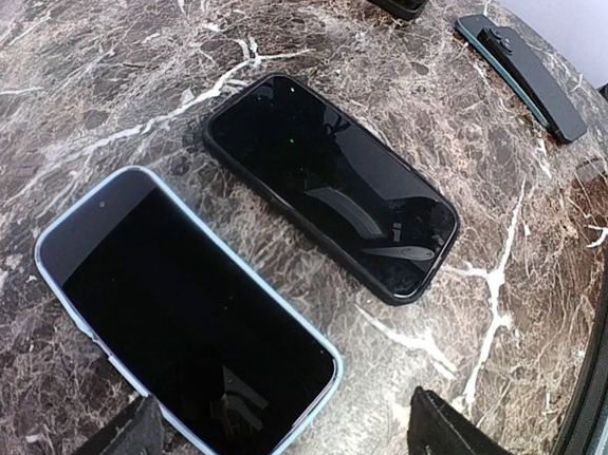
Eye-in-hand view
1. To keep the light-blue-rimmed phone at pixel (x=186, y=313) from colliding with the black glossy phone at pixel (x=329, y=181), which sideways direction in the image should it not be moved, left or right?
Right
2. If this photo were mirrored by mistake, on which side of the black glossy phone at pixel (x=329, y=181) would the light-blue-rimmed phone at pixel (x=186, y=313) appear, right or left?
Right
